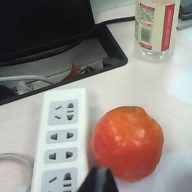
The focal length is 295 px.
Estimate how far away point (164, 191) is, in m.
0.319
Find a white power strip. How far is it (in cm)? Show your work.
Location: (60, 146)
Edges: (36, 147), (86, 152)
Size in the image = sqrt((86 - 36)**2 + (152 - 147)**2) = 50 px
Actual size ~ 5.5 cm
Distance from the camera = focal length * actual size / size in the image = 295 * 5.5 / 50 = 32.5 cm
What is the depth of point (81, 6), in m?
0.499
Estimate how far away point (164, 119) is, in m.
0.384
